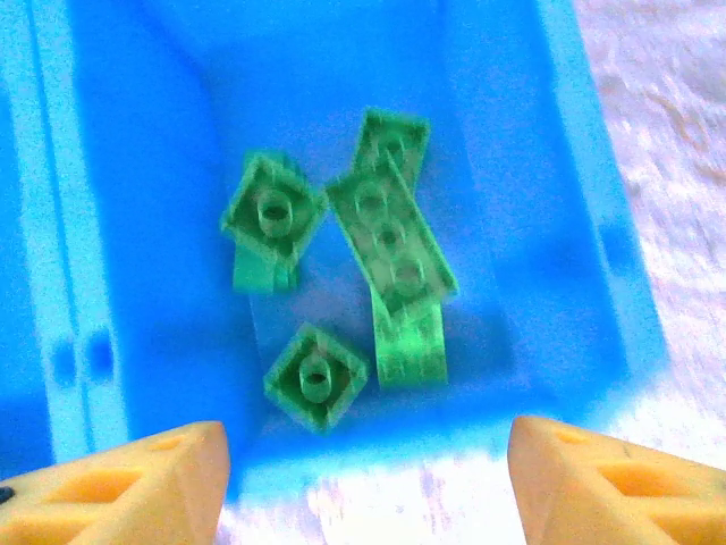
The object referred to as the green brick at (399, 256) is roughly six centimetres long.
